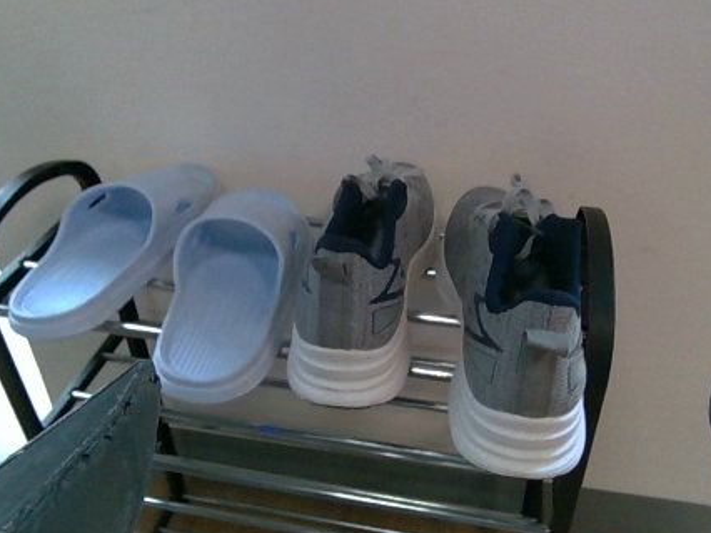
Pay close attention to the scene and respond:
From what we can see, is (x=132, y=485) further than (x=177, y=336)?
No

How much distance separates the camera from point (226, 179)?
2.135ft

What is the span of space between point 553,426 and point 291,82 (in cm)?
36.7

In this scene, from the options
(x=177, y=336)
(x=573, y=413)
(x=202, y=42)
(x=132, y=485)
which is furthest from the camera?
(x=202, y=42)

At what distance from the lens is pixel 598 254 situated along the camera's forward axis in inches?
17.57

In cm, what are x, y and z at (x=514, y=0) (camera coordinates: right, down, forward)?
(12.6, -21.0, 51.0)

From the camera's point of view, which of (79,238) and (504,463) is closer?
(504,463)

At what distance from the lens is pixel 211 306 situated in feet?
1.63

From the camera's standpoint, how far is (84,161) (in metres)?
0.68

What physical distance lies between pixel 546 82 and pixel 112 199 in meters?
0.37

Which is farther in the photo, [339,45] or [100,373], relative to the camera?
[100,373]

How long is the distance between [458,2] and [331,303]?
268 mm

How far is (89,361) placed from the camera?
30.92 inches

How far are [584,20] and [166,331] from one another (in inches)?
15.61

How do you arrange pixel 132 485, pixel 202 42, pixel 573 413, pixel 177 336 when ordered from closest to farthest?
pixel 132 485
pixel 573 413
pixel 177 336
pixel 202 42

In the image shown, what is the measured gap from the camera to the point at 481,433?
39.3 cm

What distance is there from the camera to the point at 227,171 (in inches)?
25.42

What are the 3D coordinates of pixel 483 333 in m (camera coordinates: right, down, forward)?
(0.073, 0.038, 0.380)

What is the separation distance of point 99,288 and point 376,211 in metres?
0.21

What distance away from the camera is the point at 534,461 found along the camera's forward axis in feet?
1.26

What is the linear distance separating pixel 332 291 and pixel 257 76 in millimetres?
252

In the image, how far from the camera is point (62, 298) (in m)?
0.48

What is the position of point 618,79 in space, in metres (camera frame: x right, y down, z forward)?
(0.214, -0.153, 0.526)
